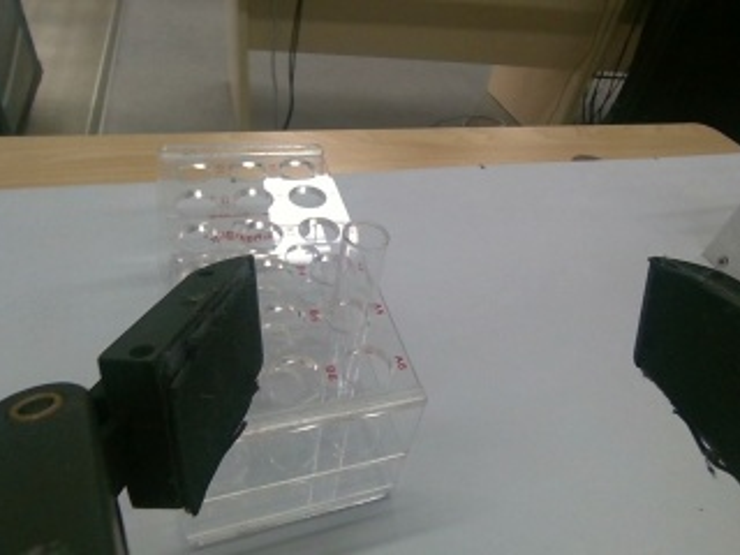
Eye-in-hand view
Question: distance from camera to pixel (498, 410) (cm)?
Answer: 24.4 centimetres

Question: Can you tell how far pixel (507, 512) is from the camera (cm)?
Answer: 20.8 centimetres

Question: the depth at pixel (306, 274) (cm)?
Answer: 19.7 centimetres

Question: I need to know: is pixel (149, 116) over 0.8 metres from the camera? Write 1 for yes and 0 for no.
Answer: 1

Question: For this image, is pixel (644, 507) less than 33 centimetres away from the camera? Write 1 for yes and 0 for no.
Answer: 1

